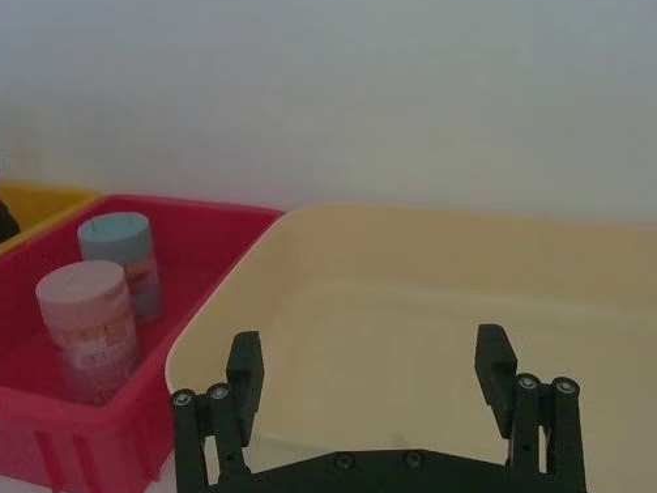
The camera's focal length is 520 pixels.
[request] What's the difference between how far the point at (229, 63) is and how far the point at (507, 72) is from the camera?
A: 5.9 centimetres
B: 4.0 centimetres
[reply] A
